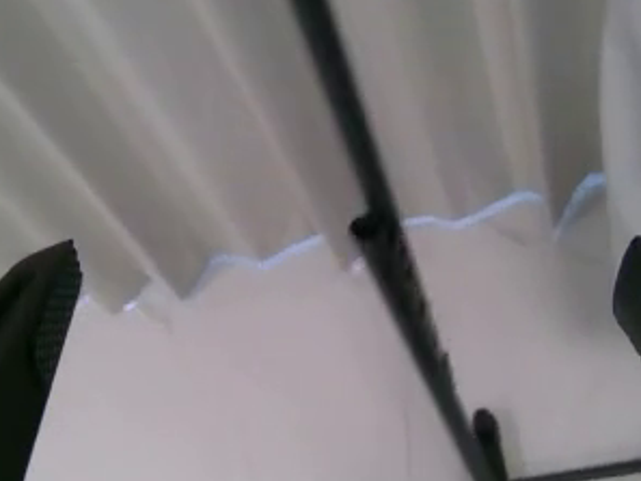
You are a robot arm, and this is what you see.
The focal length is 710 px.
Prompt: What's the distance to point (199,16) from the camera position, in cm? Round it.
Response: about 112 centimeters

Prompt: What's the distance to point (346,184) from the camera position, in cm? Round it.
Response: about 138 centimeters

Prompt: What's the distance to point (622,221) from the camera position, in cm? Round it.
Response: about 69 centimeters

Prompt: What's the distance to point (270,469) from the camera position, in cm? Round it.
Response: about 125 centimeters

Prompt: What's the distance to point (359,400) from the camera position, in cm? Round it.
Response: about 129 centimeters

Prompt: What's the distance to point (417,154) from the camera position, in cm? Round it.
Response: about 135 centimeters

